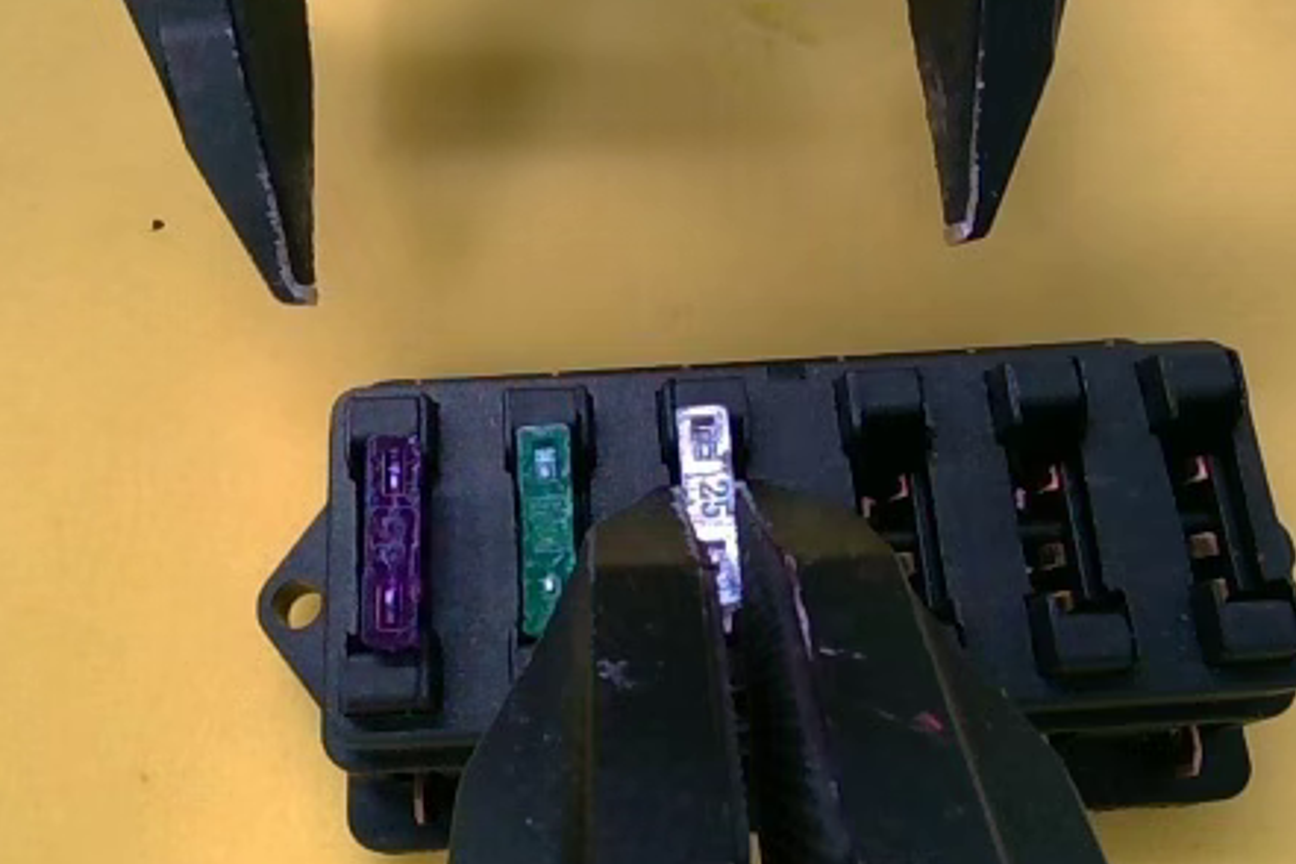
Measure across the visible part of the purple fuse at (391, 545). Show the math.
True size ≈ 2.1 cm
Edge pixels: (389, 653), (394, 436)
Apparent size = √((394 − 389)² + (653 − 436)²) = 217 px
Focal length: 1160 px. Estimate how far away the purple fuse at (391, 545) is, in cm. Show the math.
Distance from the camera = focal length × true size / apparent size = 1160 × 2.1 / 217 = 11.2 cm
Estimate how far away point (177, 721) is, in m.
0.131
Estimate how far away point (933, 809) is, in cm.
6.1
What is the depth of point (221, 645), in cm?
13.4
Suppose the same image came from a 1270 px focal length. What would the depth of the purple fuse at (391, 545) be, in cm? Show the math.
Distance from the camera = focal length × true size / apparent size = 1270 × 2.1 / 217 = 12.3 cm
